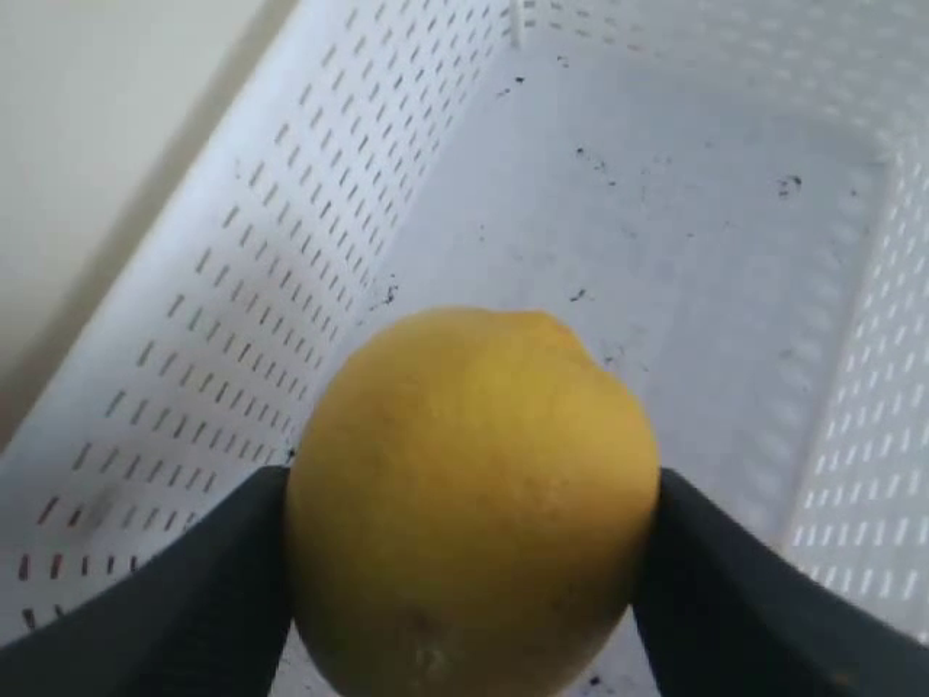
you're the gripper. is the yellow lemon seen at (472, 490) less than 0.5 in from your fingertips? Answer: nope
